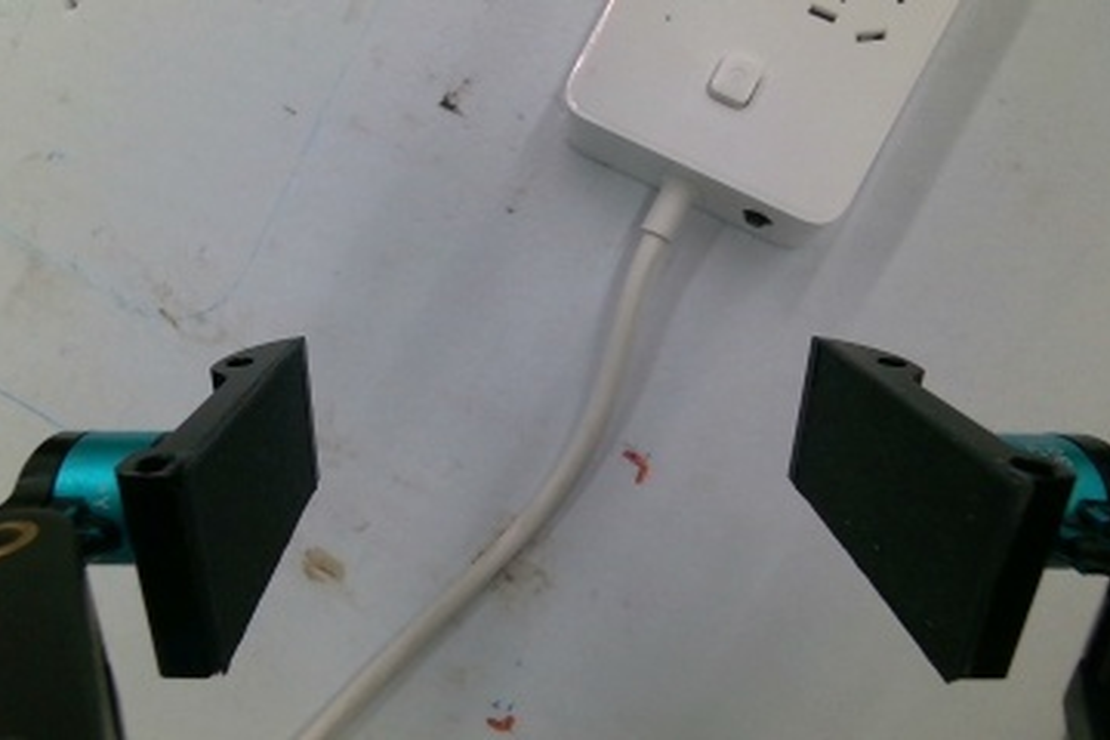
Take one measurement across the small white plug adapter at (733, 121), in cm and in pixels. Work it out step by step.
True size ≈ 8.7 cm
Edges: (575, 121), (895, 121)
Size in the image = 895 - 575 = 320 px
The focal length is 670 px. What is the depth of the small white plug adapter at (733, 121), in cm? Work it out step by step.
Depth = focal length · true size / size in the image = 670 · 8.7 / 320 = 18.2 cm
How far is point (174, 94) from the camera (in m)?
0.24
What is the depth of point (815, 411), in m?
0.11
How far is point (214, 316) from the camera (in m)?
0.24
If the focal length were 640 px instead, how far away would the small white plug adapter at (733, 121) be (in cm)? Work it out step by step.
Depth = focal length · true size / size in the image = 640 · 8.7 / 320 = 17.4 cm
